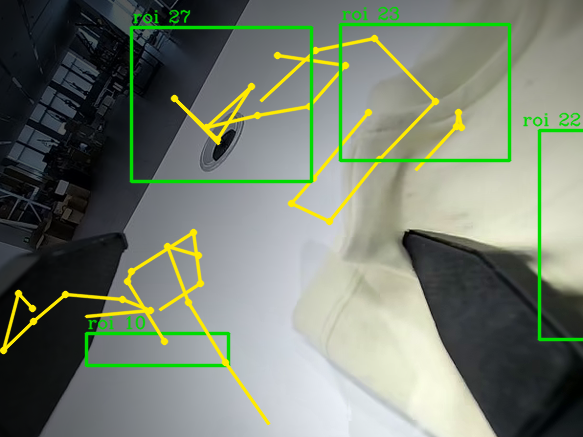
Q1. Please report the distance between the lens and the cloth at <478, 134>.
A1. ~4 inches

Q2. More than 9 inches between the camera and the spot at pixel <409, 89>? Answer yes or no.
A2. no

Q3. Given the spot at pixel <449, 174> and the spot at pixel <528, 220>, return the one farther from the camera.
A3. the spot at pixel <449, 174>

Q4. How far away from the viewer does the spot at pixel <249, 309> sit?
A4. ~6 inches

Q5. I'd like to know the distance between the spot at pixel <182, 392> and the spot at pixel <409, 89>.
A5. ~8 inches

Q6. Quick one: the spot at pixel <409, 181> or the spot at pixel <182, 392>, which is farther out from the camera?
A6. the spot at pixel <182, 392>

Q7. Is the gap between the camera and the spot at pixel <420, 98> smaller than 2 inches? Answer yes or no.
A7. no

